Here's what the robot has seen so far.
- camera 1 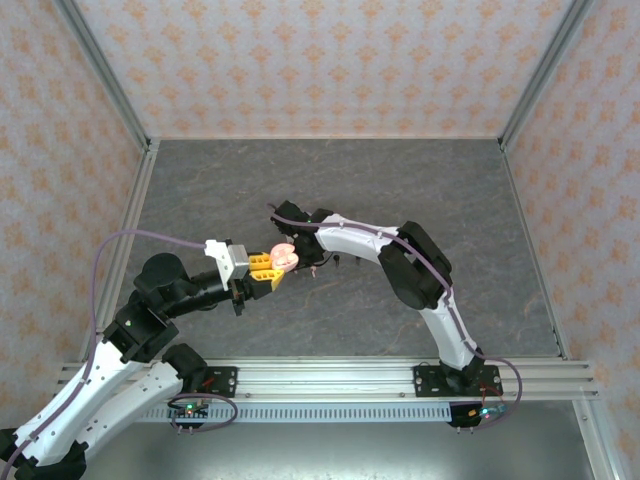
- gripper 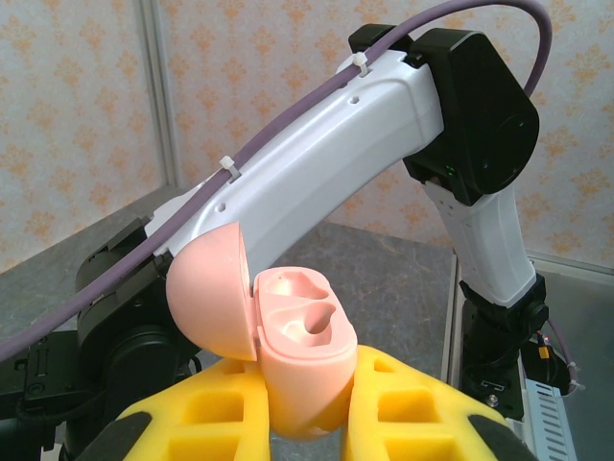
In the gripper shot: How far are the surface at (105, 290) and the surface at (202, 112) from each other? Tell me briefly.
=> Best guess: 0.779 meters.
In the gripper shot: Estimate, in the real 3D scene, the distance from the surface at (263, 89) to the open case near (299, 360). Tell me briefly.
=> Just about 0.804 meters.
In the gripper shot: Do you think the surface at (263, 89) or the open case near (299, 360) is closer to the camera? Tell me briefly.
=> Should be the open case near (299, 360).
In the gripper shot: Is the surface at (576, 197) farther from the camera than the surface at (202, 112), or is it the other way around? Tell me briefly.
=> The surface at (202, 112) is further.
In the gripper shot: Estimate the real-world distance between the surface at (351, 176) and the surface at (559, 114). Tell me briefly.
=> I'd say 0.596 meters.
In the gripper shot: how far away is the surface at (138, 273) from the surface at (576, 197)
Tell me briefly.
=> Straight line: 0.755 meters.
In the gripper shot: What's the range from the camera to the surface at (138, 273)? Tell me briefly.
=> 0.188 meters from the camera.
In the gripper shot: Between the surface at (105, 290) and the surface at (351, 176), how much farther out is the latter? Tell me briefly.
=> It's 0.039 meters deeper.
